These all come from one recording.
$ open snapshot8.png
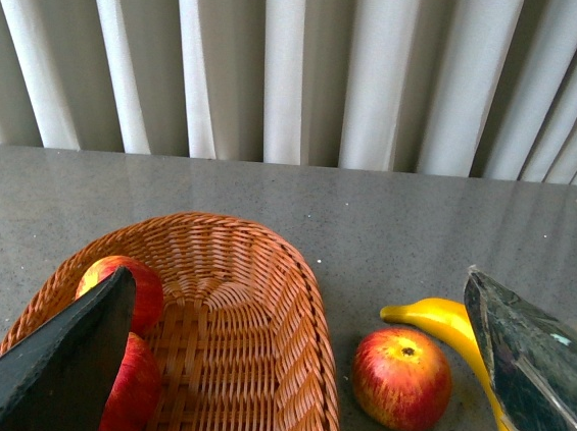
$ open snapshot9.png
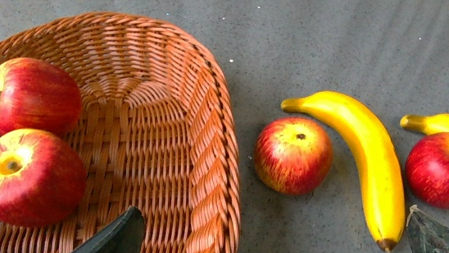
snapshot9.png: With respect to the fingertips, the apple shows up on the left side of the frame.
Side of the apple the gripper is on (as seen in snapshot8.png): left
